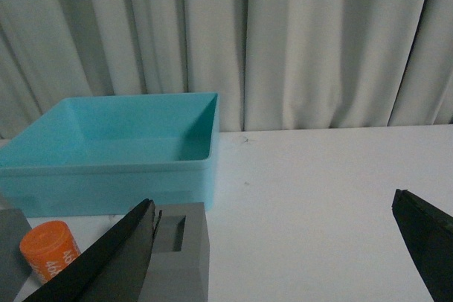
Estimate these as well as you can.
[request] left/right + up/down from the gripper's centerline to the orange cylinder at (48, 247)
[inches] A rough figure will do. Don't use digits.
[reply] eight inches left; seven inches down
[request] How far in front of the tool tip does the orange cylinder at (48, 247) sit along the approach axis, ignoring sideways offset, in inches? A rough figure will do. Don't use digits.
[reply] five inches
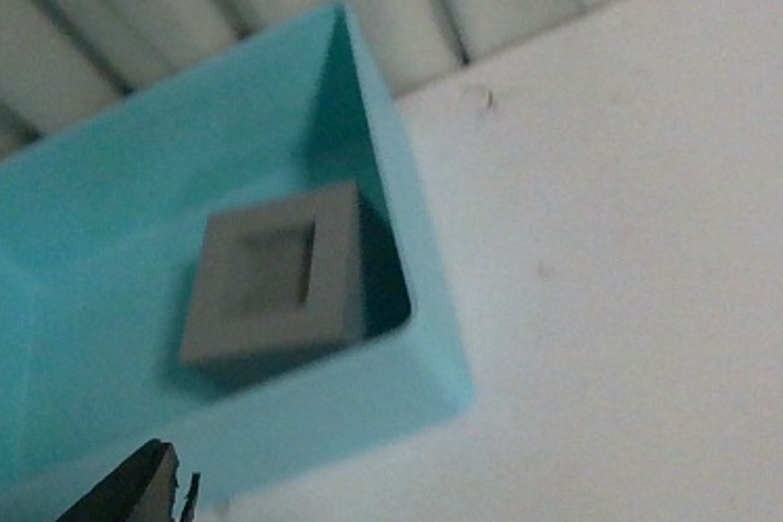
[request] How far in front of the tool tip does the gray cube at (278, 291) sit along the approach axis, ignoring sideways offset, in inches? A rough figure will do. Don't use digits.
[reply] eleven inches
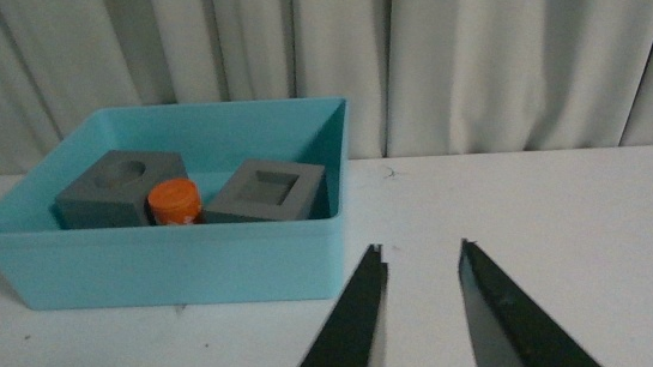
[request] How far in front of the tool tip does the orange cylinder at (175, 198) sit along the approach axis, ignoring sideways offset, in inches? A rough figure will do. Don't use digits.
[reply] twelve inches
